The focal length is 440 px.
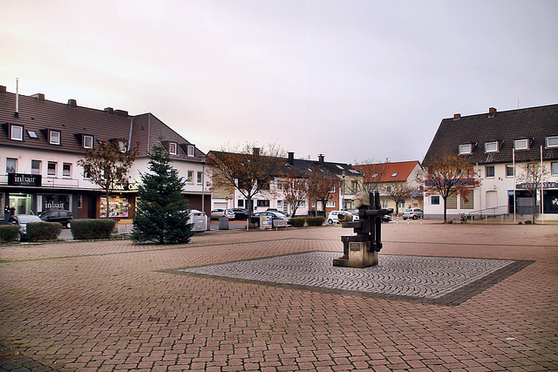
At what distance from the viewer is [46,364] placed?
442 cm

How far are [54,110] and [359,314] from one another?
147 feet

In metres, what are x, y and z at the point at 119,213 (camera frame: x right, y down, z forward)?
(-15.84, 2.78, 43.72)

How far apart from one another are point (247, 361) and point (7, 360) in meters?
2.47

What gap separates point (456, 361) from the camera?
446cm

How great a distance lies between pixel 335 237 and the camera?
23781 millimetres

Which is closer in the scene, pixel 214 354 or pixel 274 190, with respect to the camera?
pixel 214 354

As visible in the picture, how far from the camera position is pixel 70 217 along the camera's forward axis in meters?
31.7

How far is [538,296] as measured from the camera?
7.49 meters

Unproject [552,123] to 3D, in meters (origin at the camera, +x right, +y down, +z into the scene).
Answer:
(30.46, -7.00, 48.94)

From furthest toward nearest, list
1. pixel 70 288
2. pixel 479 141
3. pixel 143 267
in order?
pixel 479 141, pixel 143 267, pixel 70 288

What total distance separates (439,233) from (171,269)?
19855mm

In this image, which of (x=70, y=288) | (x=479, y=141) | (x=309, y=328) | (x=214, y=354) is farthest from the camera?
(x=479, y=141)

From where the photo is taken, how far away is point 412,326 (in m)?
5.77

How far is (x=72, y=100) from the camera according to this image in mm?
46000

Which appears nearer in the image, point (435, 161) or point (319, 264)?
point (319, 264)

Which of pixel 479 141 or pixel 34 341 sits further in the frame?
pixel 479 141

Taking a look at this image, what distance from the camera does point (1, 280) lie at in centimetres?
941

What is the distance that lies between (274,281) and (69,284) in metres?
4.12

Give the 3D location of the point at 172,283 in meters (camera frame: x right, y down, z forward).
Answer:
(-2.17, 1.99, 8.94)

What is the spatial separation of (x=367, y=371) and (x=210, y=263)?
27.7ft

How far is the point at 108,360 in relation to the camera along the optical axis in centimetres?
455

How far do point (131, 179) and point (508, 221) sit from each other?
126 ft
